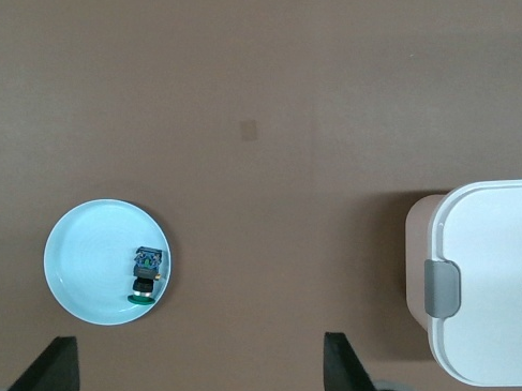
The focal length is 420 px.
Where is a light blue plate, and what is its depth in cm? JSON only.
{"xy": [91, 246], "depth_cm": 61.2}
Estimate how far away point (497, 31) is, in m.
0.605
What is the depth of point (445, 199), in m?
0.465
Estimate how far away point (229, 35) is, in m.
0.607
